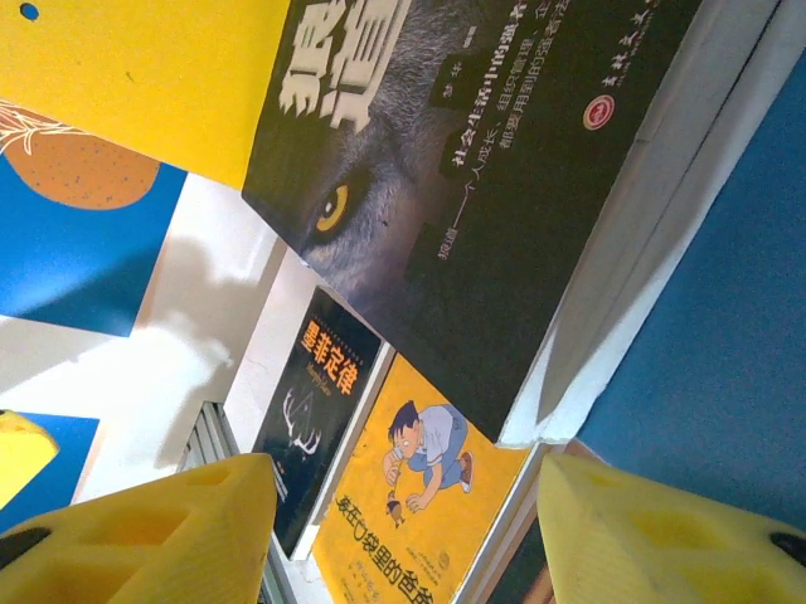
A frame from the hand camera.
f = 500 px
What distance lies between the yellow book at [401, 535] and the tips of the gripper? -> 26.1 centimetres
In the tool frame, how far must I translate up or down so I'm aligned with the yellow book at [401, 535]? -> 21.1 centimetres down
